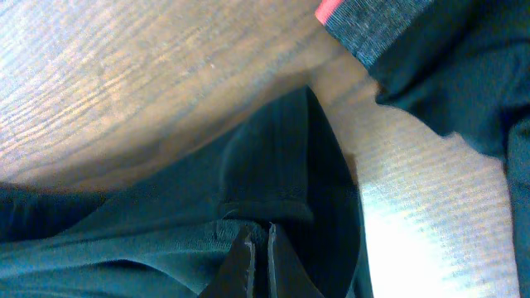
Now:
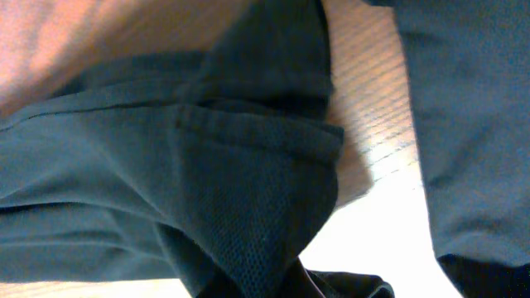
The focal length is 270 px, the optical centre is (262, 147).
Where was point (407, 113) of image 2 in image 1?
[507, 246]
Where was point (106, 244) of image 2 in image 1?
out of view
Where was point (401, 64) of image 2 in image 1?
[504, 203]
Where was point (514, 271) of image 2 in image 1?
out of view
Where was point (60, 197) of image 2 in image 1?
[148, 261]
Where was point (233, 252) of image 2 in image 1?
on the gripper
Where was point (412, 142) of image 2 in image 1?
[512, 273]
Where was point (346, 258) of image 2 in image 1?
out of view
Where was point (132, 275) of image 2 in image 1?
out of view
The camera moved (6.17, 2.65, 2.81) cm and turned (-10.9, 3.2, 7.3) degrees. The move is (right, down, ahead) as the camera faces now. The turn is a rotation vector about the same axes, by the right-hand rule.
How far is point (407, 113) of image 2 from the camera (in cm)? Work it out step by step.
In image 1: (507, 246)
Lens distortion: small
Corrected for the turn = (507, 246) rotated by (10.9, -3.2, -7.3) degrees = (479, 160)
Shift in x = 479 - 407 = 72 px
Pixels from centre = 479 - 262 = 217 px
Depth = (focal length × move right - pixels from centre × move ahead) / shift = (270 × 6.17 - 217 × 2.81) / 72 = (1665.9 - 609.77) / 72 = 1056.13 / 72 = 14.7 cm
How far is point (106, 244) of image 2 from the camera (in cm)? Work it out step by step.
In image 1: out of view, so can't triangulate
Depth by eye ≈ 22.4 cm
